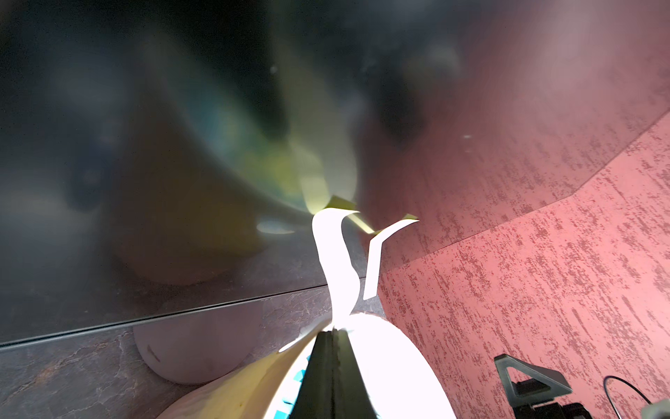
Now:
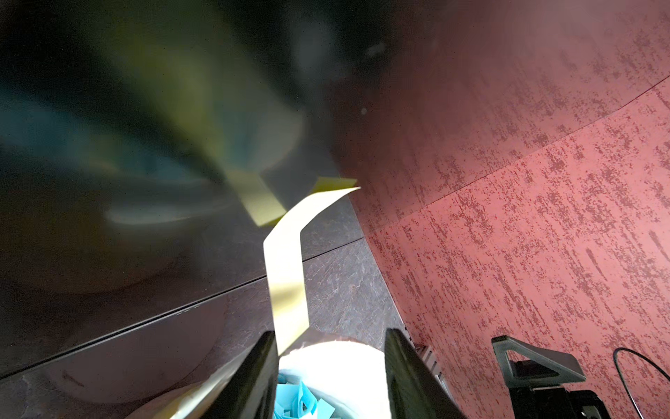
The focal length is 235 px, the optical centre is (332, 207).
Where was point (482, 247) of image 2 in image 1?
[481, 300]
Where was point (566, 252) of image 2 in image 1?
[555, 310]
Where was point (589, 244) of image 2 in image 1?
[574, 304]
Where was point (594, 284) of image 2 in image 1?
[581, 342]
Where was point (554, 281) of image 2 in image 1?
[546, 337]
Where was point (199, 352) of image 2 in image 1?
[238, 354]
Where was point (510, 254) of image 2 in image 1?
[506, 308]
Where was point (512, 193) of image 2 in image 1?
[506, 253]
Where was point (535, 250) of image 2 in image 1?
[528, 306]
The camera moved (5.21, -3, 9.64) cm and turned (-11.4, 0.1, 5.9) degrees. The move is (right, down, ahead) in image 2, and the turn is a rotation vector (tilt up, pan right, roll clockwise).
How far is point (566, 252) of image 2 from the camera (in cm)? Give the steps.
Same point in image 1: (555, 310)
Lens distortion: small
Without the rotation = (555, 310) rotated by (11.4, -0.1, -5.9) degrees = (549, 237)
Shift in x = 549 − 566 = -17 px
Pixels from centre = 549 − 332 = 217 px
Depth = (focal length × move right − pixels from centre × move ahead) ÷ shift = (235 × 5.21 − 217 × 9.64) ÷ (-17) = (1224.35 − 2091.88) ÷ (-17) = -867.53 ÷ (-17) = 51.0 cm
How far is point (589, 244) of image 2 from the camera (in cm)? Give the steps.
Same point in image 1: (574, 304)
Lens distortion: small
Without the rotation = (574, 304) rotated by (11.4, -0.1, -5.9) degrees = (567, 229)
Shift in x = 567 − 589 = -22 px
Pixels from centre = 567 − 332 = 235 px
Depth = (focal length × move right − pixels from centre × move ahead) ÷ shift = (235 × 5.21 − 235 × 9.64) ÷ (-22) = (1224.35 − 2265.4) ÷ (-22) = -1041.05 ÷ (-22) = 47.3 cm
